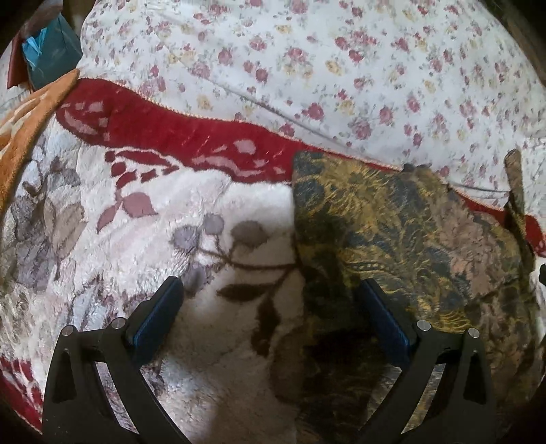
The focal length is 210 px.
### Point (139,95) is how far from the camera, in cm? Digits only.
25.0

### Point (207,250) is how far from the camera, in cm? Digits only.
14.8

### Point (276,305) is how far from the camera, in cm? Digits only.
12.7

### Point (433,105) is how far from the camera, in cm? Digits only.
22.9

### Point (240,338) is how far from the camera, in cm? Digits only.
11.1

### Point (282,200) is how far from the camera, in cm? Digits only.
19.1

